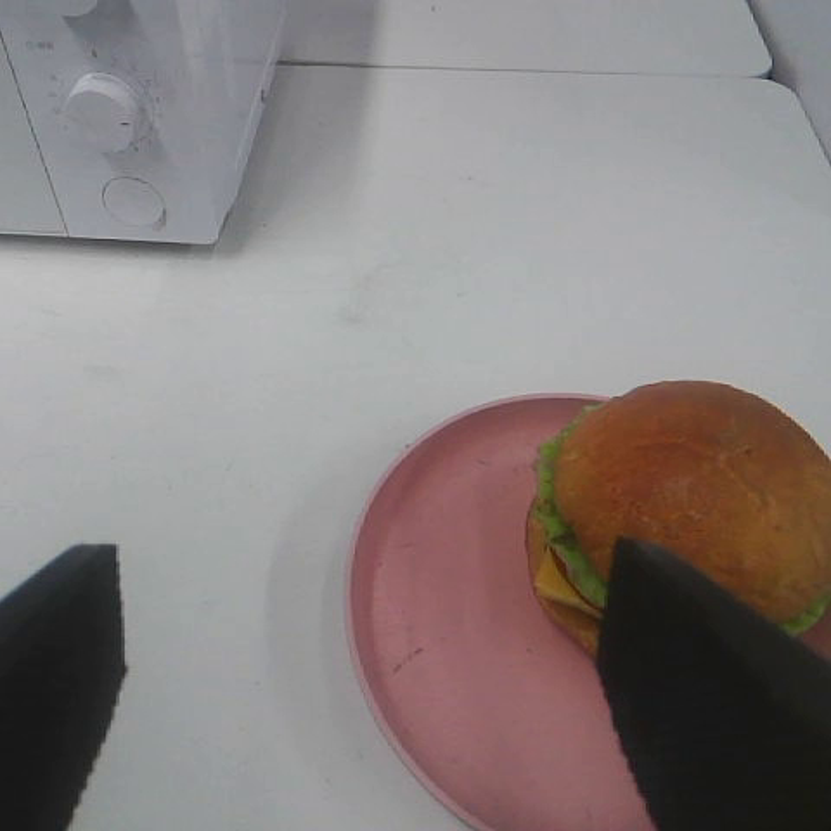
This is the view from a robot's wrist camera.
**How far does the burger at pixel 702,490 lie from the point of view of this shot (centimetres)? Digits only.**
29.9

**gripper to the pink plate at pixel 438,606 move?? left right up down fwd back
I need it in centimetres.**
right by 3.9 / down by 15.7 / forward by 22.0

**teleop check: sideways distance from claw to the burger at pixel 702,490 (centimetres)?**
right by 12.1

